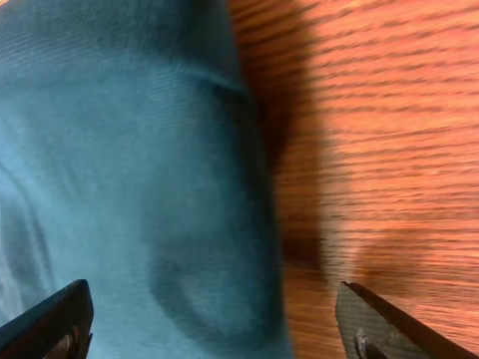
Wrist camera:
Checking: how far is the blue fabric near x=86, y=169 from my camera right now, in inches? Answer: 4.7 inches.
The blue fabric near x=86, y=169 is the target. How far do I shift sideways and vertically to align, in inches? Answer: Left: 2.0 inches, then up: 1.0 inches.
